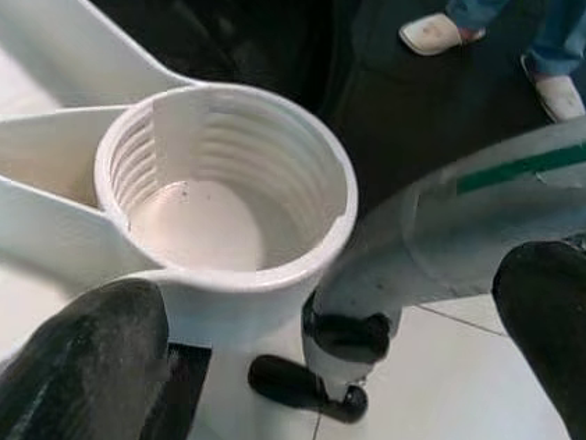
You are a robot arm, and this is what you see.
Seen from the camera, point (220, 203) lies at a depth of 15.8 cm.
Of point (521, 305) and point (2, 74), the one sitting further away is point (2, 74).
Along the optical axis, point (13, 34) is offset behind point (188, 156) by 3.3 cm.
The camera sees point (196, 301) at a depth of 9.2 cm.
